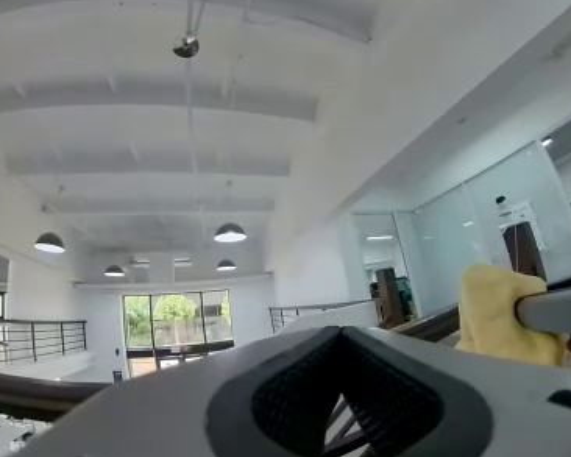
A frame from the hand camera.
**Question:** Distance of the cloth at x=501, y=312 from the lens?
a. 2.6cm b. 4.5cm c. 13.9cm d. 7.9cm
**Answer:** c. 13.9cm

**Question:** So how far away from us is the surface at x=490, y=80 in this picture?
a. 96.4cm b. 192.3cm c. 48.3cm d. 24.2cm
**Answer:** a. 96.4cm

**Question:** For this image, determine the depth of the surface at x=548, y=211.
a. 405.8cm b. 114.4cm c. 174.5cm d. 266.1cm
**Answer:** c. 174.5cm

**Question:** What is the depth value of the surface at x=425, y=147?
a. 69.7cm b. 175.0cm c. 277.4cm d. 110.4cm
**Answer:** b. 175.0cm

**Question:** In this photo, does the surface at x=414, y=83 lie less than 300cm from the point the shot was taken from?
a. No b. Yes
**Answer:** b. Yes

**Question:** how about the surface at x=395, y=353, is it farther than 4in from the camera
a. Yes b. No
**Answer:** b. No

